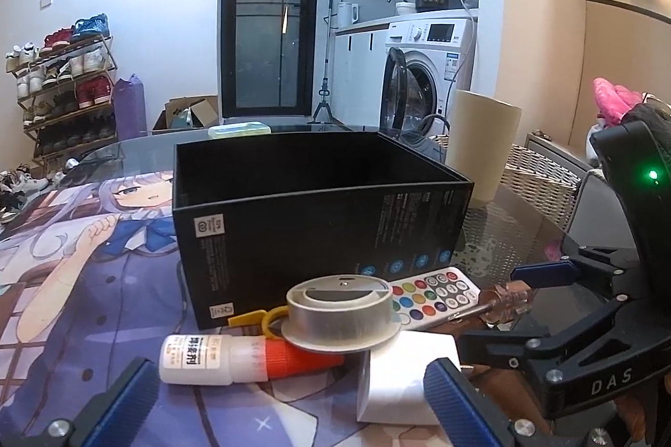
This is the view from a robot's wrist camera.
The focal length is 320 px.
If I drag the glue bottle at pixel (190,358) straight toward the beige tumbler, which way does it move in the image, left or right?
Right
Put a dot at the midpoint of the beige tumbler and the glue bottle at pixel (190,358): is the glue bottle at pixel (190,358) to the dot's left or right?
Left
Assuming identical actual sizes, which would cover more pixels: the beige tumbler or the glue bottle at pixel (190,358)?
The glue bottle
